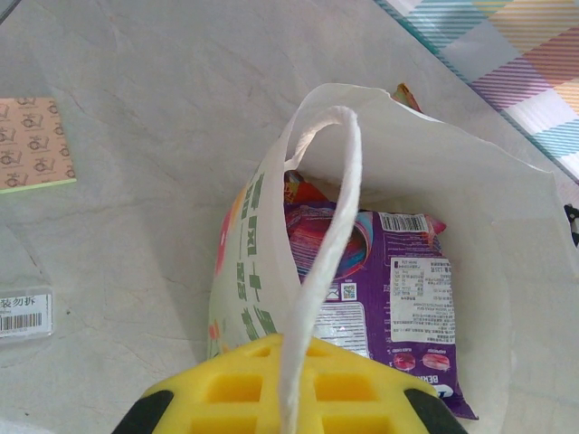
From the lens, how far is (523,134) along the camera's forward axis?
68.6 cm

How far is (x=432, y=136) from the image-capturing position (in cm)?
19.6

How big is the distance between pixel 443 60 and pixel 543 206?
49.8cm

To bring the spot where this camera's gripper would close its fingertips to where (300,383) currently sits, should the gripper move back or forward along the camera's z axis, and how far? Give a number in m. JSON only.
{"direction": "back", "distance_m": 0.028}

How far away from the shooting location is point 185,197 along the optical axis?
1.203ft

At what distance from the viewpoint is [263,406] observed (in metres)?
0.059

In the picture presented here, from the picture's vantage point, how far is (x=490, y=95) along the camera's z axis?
638mm

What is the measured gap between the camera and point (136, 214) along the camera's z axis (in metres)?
0.343

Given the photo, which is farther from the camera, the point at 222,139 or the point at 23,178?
the point at 222,139

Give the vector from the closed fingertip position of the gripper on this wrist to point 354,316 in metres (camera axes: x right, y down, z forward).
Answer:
(0.047, 0.032, 0.149)

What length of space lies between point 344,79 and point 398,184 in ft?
0.882

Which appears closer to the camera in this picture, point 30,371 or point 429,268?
point 429,268

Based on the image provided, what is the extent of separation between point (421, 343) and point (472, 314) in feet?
0.152

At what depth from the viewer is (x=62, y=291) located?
1.008ft

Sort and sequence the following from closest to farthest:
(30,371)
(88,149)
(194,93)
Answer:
1. (30,371)
2. (88,149)
3. (194,93)

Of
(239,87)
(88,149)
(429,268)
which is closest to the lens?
(429,268)

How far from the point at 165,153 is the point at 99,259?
12.1 cm

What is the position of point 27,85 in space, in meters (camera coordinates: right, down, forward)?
(-0.232, -0.120, 0.317)

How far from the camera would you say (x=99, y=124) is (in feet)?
1.115

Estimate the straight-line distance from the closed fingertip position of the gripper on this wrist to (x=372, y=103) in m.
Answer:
0.126

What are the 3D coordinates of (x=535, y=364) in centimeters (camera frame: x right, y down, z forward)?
(15.6, 9.1, 21.8)

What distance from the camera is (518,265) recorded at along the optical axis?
226 mm

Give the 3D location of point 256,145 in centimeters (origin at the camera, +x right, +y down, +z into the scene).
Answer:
(-3.2, -8.5, 41.1)

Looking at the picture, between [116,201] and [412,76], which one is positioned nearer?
[116,201]

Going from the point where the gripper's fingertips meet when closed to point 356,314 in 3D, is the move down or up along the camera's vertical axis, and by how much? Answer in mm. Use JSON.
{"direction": "down", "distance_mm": 30}

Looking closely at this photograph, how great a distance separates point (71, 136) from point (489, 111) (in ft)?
2.138

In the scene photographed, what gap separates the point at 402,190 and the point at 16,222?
324mm
